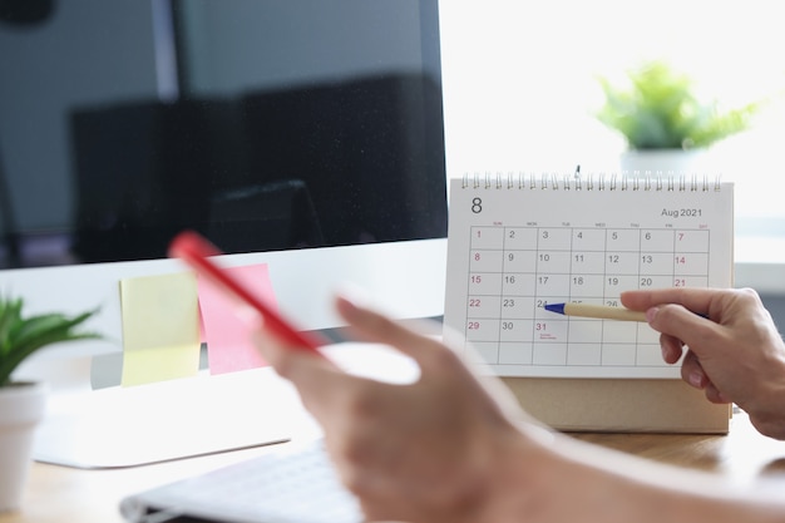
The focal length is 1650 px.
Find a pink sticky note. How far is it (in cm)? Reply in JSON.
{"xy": [228, 324], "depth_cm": 115.9}
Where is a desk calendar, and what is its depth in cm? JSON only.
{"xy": [577, 265], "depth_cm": 115.9}
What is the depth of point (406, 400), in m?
0.775
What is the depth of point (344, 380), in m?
0.788
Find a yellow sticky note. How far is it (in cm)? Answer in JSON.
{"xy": [159, 327], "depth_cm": 111.2}
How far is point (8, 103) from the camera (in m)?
1.014
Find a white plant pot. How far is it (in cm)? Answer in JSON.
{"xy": [662, 162], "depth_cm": 189.7}
